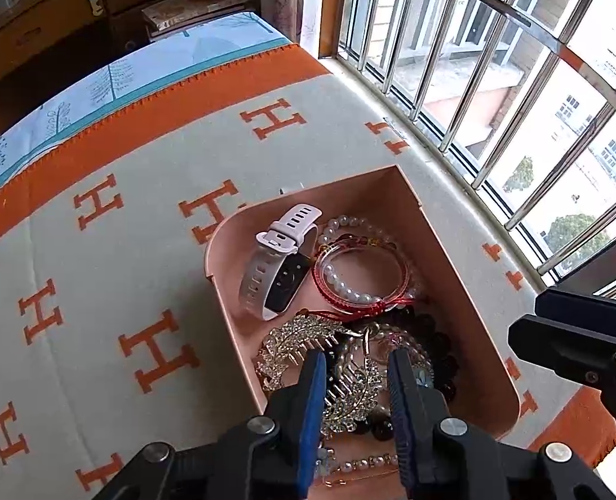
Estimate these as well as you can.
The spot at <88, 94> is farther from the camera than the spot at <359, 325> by 0.15 metres.
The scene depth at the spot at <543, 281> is 0.59 metres.
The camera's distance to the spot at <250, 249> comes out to 0.22 metres.
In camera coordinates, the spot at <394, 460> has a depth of 0.17 metres.
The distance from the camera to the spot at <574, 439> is 0.17 metres.
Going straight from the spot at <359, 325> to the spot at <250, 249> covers 0.08 metres.
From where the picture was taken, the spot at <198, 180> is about 0.27 metres away.
